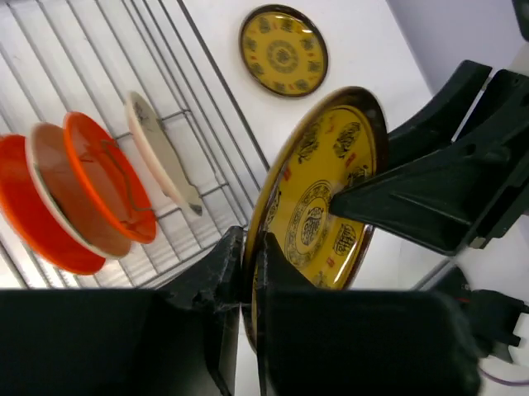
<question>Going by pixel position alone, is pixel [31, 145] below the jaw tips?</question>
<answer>No.</answer>
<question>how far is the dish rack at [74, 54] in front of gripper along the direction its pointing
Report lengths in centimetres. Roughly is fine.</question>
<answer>The fingertips would come level with the dish rack at [74, 54] after a forward move of 31cm.</answer>
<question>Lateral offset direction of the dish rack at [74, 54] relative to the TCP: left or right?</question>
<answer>In the photo, the dish rack at [74, 54] is found to the left of the gripper.</answer>
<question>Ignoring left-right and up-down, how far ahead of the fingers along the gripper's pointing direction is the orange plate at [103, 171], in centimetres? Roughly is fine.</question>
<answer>The remaining forward travel before the fingers are even with the orange plate at [103, 171] is 15cm.</answer>
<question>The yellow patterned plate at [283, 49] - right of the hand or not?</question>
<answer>yes</answer>
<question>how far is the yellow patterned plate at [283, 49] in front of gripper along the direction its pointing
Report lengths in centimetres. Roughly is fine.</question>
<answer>Along the gripper's pointing direction, the yellow patterned plate at [283, 49] lies ahead of the fingertips by 42cm.</answer>
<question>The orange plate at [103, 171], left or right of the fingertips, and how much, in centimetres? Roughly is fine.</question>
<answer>With respect to the gripper tips, the lateral displacement of the orange plate at [103, 171] is 16cm to the left.</answer>
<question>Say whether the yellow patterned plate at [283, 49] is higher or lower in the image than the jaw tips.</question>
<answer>The yellow patterned plate at [283, 49] is higher in the image.</answer>
